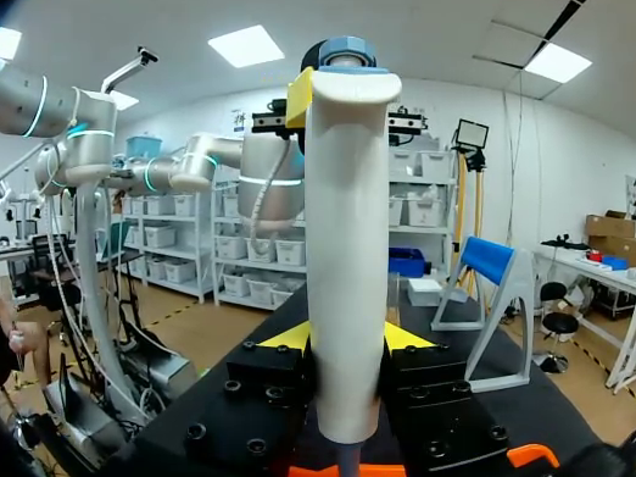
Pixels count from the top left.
Is the point at x=500, y=287 less than 70 centimetres away from where the picture was taken? Return a boolean. Answer: true
Which is nearest the camera out of the point at x=301, y=55 and the point at x=456, y=372? Answer: the point at x=456, y=372
Which of the point at x=144, y=137 and the point at x=422, y=172 is the camera farther from? Answer: the point at x=144, y=137
Depth reading at the point at x=143, y=317? No need to be exact. Answer: 209 centimetres
